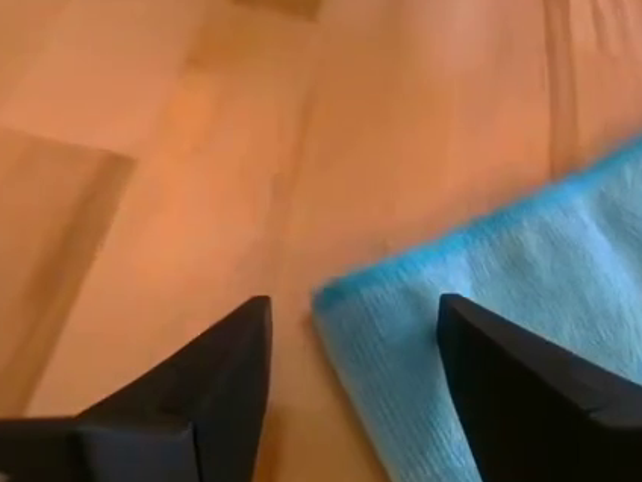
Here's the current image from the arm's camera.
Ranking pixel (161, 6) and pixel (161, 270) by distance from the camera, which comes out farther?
The farther one is pixel (161, 6).
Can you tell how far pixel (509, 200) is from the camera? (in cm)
It's roughly 14.6 cm from the lens.
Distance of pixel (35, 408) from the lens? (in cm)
It's about 10.4 cm away.
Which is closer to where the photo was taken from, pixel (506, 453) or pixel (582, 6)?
That would be pixel (506, 453).
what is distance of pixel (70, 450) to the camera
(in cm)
3.5 cm, roughly.
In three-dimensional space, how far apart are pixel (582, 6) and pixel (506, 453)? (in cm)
Roughly 18.6 cm.
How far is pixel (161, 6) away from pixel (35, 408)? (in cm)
Straight line: 12.9 cm.
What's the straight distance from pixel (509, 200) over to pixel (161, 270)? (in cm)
Straight line: 10.0 cm.
